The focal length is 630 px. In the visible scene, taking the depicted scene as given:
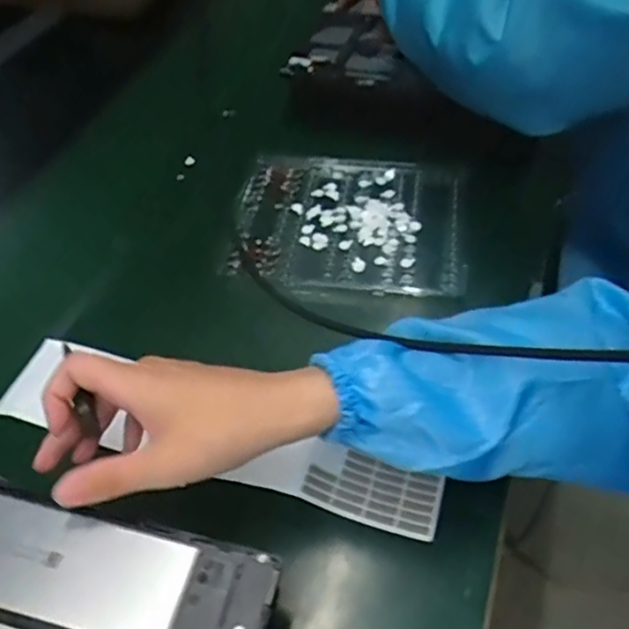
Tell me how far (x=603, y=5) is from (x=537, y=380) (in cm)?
27.8

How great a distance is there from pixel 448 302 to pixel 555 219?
19.9cm

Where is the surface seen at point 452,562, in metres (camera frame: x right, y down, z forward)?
(0.081, 0.147, 0.372)

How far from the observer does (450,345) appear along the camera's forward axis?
351 mm

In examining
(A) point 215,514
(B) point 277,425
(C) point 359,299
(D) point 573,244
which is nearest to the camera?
(B) point 277,425

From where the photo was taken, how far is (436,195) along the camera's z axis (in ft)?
1.932

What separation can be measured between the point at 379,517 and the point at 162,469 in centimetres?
14.2

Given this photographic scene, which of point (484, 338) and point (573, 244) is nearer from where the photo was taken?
point (484, 338)

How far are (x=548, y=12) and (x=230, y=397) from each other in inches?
13.48

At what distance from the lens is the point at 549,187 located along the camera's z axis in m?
0.594

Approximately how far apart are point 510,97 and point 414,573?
0.371 meters

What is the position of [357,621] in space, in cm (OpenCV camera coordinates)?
(2.4, 17.3, 35.5)

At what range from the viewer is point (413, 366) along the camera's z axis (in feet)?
1.131

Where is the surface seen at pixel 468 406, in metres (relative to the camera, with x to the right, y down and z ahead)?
(0.082, 0.049, 0.337)

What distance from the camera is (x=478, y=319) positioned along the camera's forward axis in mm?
369

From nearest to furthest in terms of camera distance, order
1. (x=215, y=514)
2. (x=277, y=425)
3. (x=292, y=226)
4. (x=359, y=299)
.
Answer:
(x=277, y=425)
(x=215, y=514)
(x=359, y=299)
(x=292, y=226)

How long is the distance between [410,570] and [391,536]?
2.3cm

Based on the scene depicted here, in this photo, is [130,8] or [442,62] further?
[130,8]

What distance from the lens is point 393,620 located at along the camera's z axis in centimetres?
35.3

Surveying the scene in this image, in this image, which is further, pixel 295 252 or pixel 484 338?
pixel 295 252

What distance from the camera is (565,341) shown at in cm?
34.3

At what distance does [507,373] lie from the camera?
0.334 metres

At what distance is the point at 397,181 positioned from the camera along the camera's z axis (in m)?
0.593
